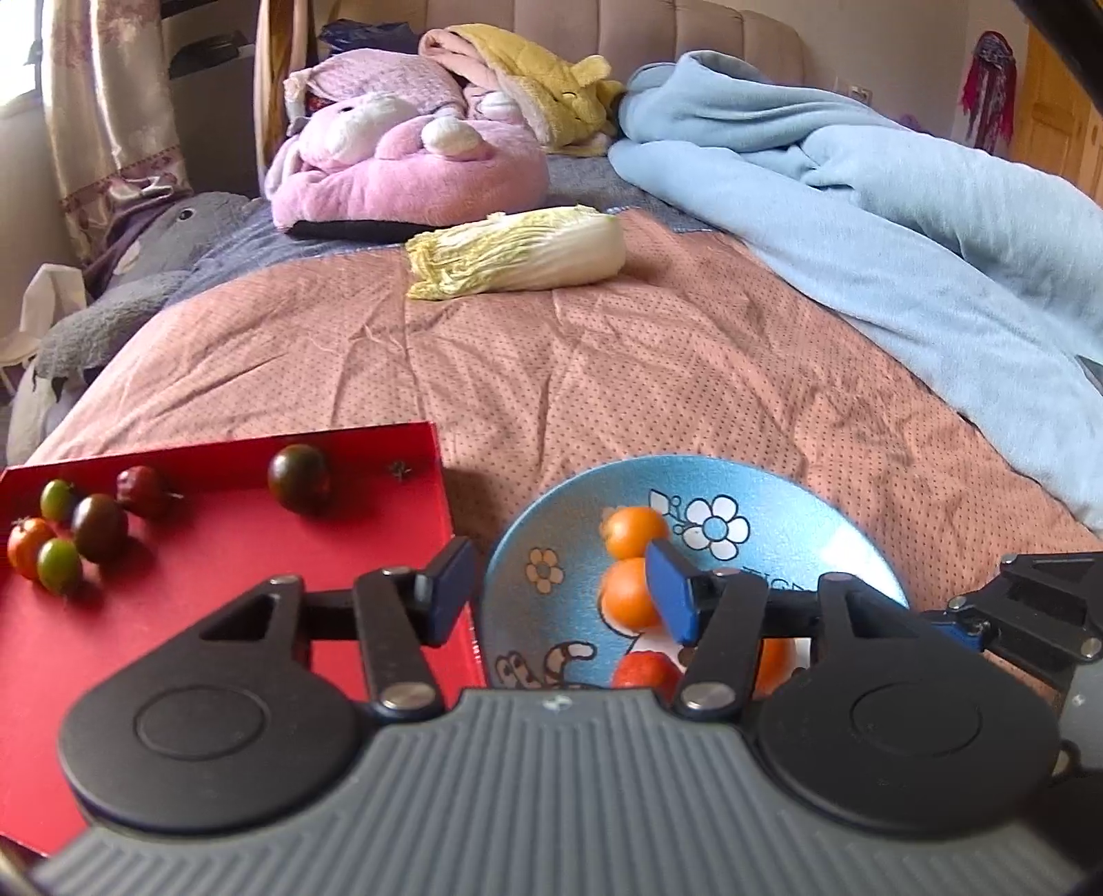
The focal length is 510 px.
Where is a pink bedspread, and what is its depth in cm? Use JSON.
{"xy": [620, 372], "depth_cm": 37.1}
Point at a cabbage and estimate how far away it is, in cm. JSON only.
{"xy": [518, 251], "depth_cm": 44.6}
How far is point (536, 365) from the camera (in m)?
0.377
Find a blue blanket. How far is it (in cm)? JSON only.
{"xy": [930, 228], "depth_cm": 43.4}
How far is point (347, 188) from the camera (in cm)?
52.0
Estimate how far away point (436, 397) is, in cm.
34.0
